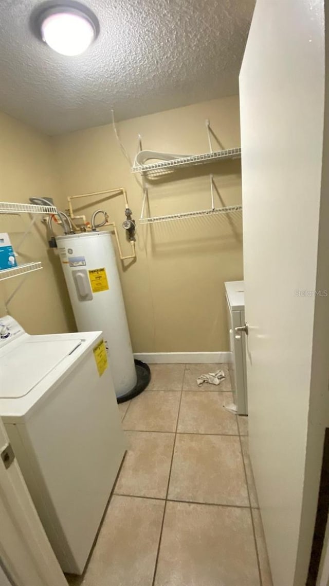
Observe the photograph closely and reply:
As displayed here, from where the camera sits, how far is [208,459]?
1497 millimetres

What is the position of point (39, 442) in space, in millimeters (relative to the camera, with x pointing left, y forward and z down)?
(456, 864, 542)

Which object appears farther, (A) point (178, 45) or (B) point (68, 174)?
(B) point (68, 174)

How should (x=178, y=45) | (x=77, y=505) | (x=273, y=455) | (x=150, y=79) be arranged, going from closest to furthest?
(x=273, y=455) < (x=77, y=505) < (x=178, y=45) < (x=150, y=79)

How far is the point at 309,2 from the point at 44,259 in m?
2.10

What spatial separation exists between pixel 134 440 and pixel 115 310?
976 mm

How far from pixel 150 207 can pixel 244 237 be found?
1332 mm

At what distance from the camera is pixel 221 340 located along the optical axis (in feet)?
7.84

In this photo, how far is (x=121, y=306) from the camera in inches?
81.7

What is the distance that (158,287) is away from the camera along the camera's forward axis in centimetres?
235

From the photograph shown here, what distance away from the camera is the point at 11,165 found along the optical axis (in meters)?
1.69

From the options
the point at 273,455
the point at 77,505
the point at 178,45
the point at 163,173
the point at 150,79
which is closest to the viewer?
the point at 273,455

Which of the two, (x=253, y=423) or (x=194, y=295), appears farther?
(x=194, y=295)

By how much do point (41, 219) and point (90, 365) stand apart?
1398mm

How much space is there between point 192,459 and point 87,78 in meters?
2.42

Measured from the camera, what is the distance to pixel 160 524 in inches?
47.2

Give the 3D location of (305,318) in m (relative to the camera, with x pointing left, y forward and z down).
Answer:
(-0.27, 0.46, 0.05)

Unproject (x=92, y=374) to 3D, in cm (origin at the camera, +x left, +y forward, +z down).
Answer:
(38, 124, 42)

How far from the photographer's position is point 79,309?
1.95 meters

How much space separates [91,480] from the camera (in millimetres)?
1163

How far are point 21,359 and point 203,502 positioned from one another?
1.22 metres

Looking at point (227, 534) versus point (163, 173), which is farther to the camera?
point (163, 173)

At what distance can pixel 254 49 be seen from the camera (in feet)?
2.19
